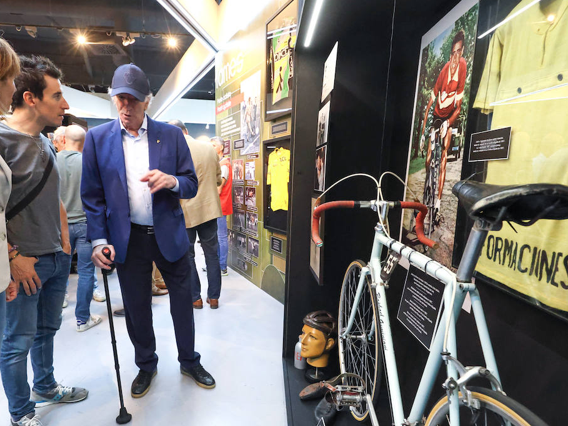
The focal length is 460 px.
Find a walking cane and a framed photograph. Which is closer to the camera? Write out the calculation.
Walking cane: at (118, 378), depth ~ 208.3 cm
Framed photograph: at (440, 128), depth ~ 157.3 cm
Depths: 157.3 < 208.3
Closer: framed photograph
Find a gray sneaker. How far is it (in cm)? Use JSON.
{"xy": [60, 395], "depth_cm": 225.1}
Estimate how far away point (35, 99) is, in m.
1.728
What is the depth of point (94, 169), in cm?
205.1
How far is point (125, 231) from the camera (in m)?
2.076
